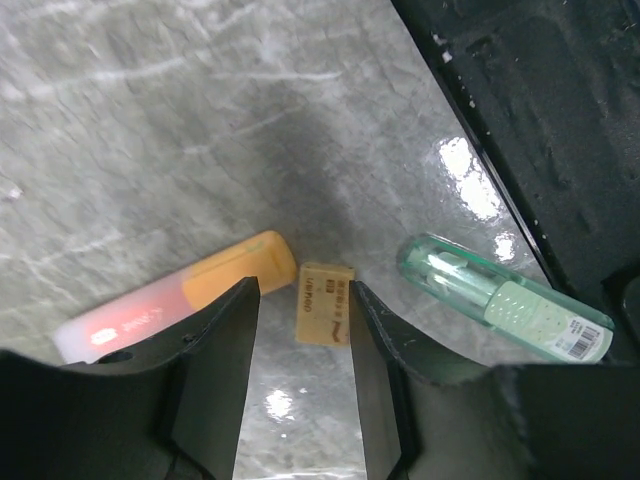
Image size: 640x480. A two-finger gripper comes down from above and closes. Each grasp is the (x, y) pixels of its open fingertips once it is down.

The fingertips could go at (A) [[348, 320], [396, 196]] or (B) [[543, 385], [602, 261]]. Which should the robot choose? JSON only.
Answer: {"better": "B", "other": "misses"}

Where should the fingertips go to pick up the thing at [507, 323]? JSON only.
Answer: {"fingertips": [[470, 346], [529, 246]]}

